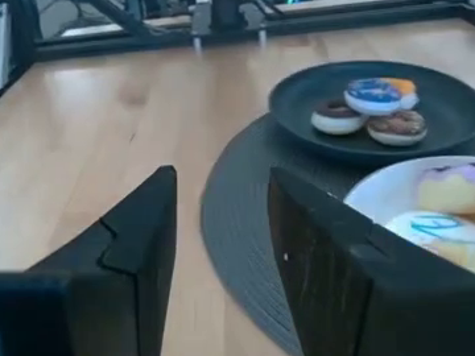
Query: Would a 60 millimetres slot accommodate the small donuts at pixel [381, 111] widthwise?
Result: Yep.
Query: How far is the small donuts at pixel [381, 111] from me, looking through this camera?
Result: 38 centimetres.
